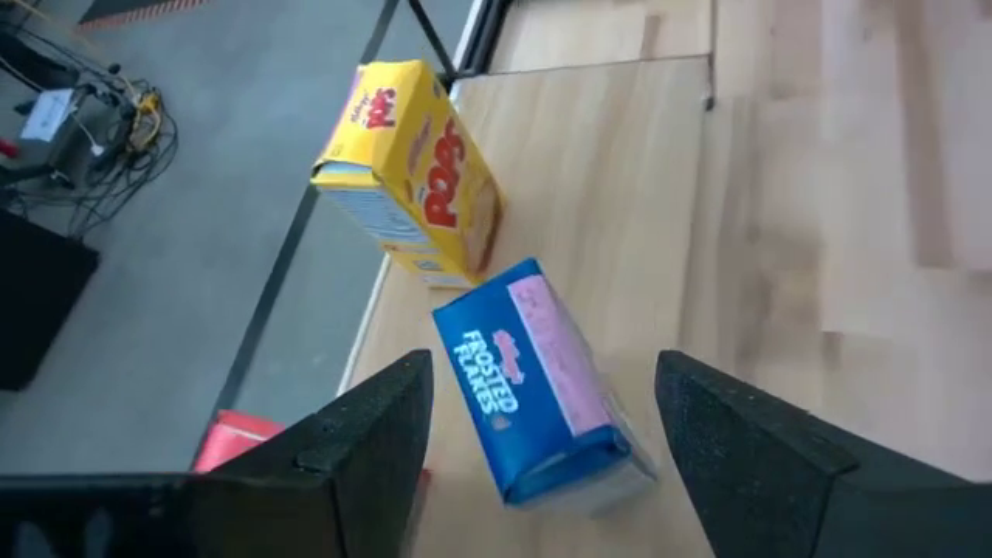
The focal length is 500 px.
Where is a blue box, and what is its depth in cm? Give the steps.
Pixel: (566, 458)
Edges: (478, 432), (594, 369)
Apparent span = sqrt((594 - 478)**2 + (432 - 369)**2) = 132 px
True span ~ 4.0 cm
Distance from the camera = focal length * true span / apparent span = 500 * 4.0 / 132 = 15.2 cm
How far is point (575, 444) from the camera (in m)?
0.139
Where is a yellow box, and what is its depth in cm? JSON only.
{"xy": [400, 169], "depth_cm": 23.2}
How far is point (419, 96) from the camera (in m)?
0.240
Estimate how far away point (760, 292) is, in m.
0.303
